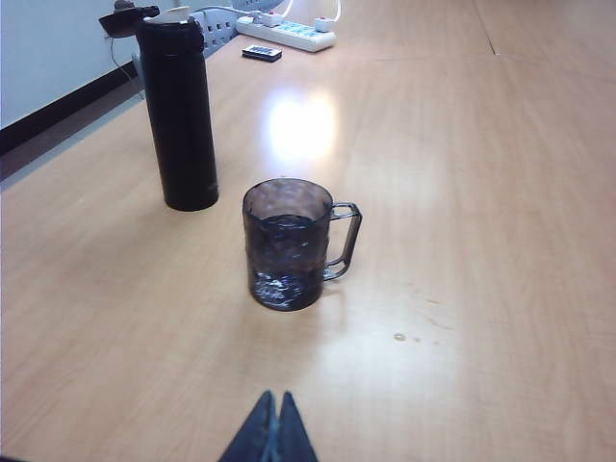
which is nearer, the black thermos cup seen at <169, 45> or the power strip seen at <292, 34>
black thermos cup
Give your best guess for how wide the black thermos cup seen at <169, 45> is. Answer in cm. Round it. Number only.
6
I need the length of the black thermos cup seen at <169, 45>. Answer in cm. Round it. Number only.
20
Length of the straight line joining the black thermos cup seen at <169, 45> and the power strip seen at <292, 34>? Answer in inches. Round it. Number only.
31
